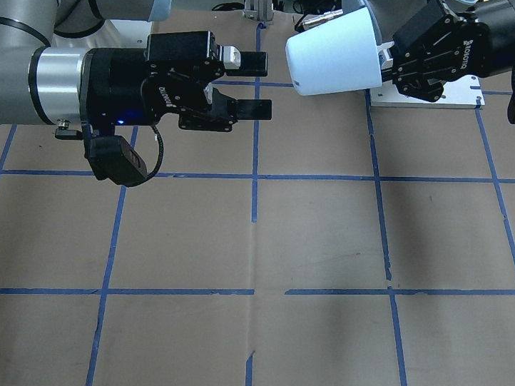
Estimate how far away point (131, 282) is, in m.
0.849
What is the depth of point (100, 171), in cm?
46.6
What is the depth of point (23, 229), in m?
0.896
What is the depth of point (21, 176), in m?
0.941
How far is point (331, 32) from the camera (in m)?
0.469
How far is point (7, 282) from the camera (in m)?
0.839
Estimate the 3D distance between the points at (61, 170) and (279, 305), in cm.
49.7
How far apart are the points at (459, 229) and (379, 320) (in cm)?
24.7
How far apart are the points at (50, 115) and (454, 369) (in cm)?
68.3
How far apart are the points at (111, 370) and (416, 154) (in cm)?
69.4
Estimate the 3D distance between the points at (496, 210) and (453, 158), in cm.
13.8
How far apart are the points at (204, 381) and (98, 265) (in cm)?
27.6
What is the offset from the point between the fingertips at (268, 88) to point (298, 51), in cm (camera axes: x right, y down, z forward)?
3.0, -3.0, -2.1
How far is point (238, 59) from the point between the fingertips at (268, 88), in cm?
6.1
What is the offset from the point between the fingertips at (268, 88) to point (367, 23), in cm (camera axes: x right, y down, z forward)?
9.4, -5.0, -3.7
